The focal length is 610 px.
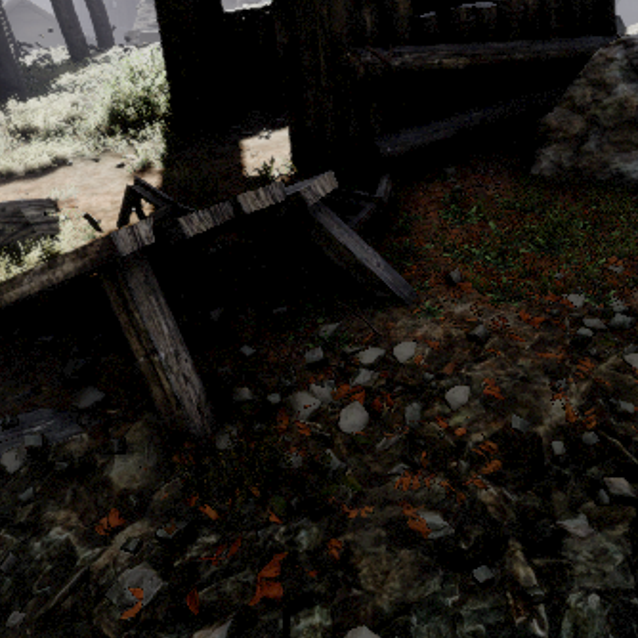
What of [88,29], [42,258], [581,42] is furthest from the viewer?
[88,29]

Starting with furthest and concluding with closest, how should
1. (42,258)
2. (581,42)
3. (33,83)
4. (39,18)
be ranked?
(39,18) → (33,83) → (581,42) → (42,258)

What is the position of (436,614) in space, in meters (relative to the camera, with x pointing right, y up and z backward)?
(0.35, -0.83, -1.89)

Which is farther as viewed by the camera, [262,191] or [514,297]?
[514,297]

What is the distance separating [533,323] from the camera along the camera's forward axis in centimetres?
285

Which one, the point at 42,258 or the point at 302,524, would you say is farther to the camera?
the point at 42,258

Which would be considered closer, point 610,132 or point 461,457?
point 461,457

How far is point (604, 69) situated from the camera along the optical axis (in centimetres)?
426

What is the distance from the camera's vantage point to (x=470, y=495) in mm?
2154

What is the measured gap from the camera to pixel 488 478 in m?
2.20

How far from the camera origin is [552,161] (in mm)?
4238

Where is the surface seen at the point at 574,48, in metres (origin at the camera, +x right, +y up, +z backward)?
(2.43, 2.58, -5.35)

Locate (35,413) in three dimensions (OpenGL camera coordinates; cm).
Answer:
(-123, -39, -288)

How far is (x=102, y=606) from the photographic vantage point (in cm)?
213

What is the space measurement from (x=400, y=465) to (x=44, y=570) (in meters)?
1.24

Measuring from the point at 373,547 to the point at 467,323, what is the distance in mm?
1224

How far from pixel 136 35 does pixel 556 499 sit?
87.5 ft

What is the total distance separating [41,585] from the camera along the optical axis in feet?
7.32

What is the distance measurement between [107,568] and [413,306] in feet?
5.64

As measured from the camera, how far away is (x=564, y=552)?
6.36ft

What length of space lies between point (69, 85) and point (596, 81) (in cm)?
898

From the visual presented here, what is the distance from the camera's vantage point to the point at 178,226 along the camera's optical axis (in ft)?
8.10

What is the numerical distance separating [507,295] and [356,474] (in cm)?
128
